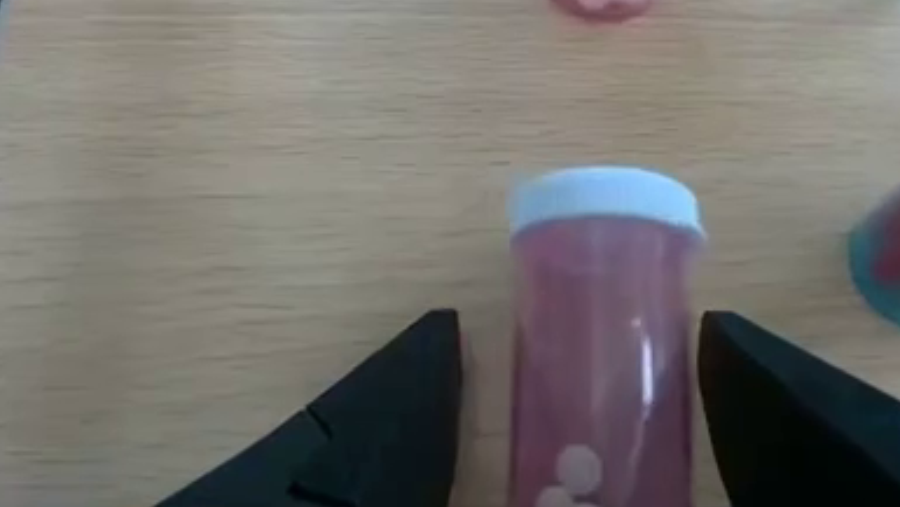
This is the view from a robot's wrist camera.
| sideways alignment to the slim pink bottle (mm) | left: 2 |
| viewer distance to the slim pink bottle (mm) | 92 |
